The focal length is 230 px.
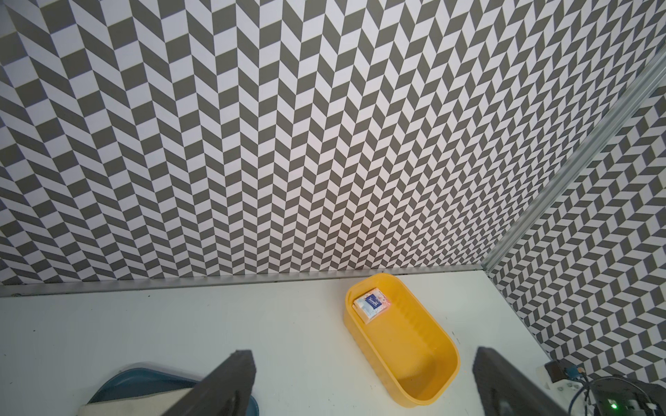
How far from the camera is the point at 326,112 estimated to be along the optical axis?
1.154ft

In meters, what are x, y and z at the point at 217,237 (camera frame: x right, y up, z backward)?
(-0.245, -0.037, -0.440)

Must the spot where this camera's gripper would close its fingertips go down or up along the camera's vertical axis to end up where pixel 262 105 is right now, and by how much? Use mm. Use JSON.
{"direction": "up", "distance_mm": 196}

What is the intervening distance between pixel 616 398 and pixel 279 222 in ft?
1.765

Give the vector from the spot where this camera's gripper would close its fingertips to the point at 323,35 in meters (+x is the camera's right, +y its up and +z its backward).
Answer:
(-0.029, 0.262, -0.194)

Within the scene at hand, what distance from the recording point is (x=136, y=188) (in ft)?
1.135

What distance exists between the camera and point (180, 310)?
44.1 centimetres

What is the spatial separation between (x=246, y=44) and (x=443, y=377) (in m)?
0.596

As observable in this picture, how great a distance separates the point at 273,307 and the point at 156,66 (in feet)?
1.369

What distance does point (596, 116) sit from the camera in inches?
20.43

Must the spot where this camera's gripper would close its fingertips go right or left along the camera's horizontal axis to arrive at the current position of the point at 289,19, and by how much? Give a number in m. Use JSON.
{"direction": "left", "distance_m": 0.067}

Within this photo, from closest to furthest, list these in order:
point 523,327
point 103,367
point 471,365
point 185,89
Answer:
point 185,89, point 103,367, point 471,365, point 523,327

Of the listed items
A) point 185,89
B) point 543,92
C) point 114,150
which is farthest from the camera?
point 543,92

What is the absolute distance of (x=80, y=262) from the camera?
0.396 m

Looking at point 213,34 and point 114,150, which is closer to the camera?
point 213,34

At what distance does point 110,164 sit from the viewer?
1.039 feet

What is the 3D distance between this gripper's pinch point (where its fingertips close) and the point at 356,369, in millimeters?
425

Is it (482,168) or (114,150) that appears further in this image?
(482,168)

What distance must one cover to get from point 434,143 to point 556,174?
1.417ft

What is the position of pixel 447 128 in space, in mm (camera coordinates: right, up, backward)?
(190, 155, -436)

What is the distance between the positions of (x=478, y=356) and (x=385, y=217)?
0.466 meters

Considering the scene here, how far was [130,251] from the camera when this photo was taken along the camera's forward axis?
0.409 m

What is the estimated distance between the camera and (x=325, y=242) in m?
0.535

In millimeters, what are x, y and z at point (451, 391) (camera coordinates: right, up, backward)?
(211, -332, -469)

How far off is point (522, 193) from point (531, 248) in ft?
0.577

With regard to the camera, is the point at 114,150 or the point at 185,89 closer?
the point at 185,89

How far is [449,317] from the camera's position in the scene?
607mm
